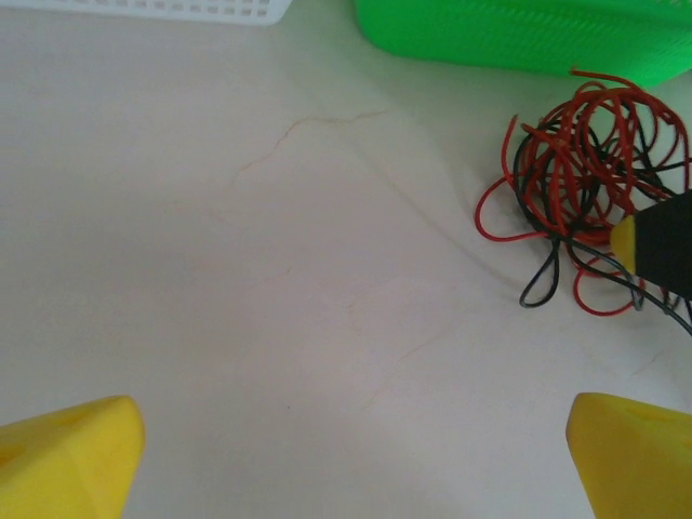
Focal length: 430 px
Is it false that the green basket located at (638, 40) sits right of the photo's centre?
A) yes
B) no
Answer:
B) no
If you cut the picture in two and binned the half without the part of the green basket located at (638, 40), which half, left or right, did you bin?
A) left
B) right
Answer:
A) left
